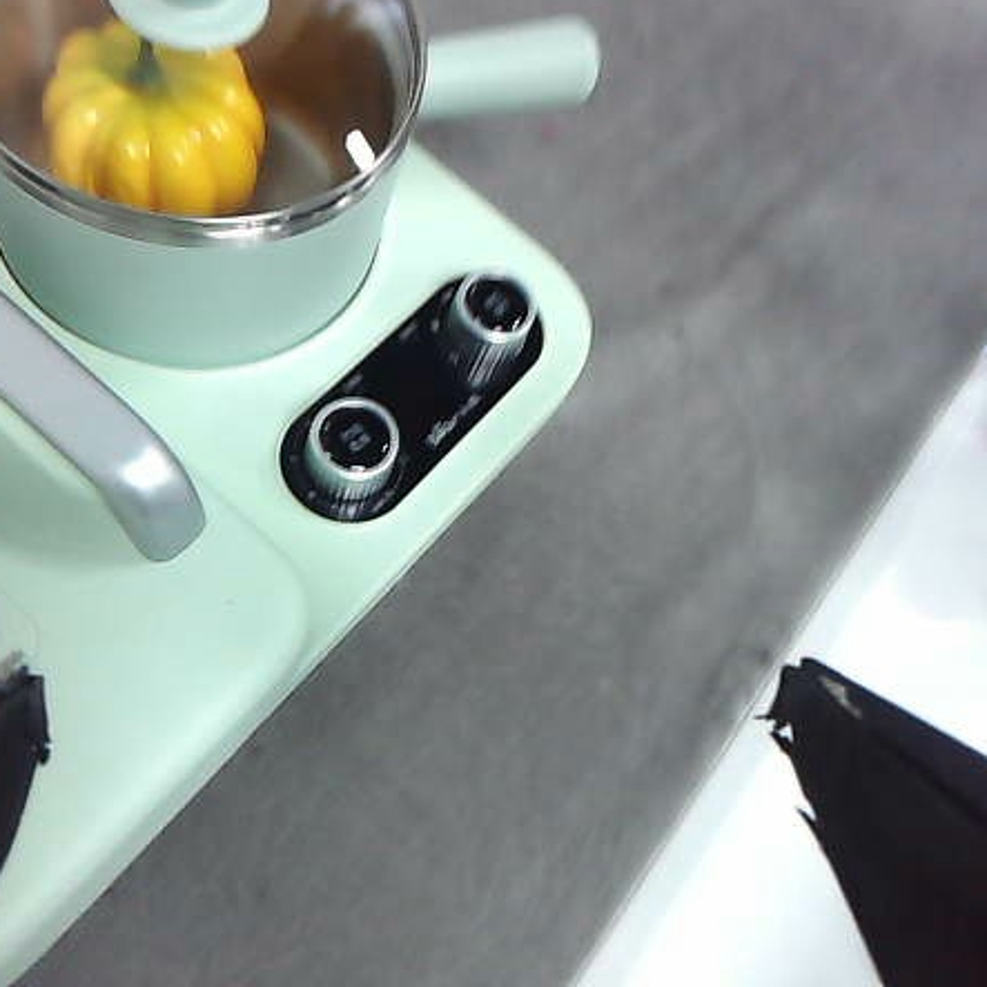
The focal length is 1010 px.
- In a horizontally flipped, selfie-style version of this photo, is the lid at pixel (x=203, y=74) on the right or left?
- right
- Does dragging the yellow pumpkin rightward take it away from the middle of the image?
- no
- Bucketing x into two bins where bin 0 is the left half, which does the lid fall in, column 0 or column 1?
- column 0
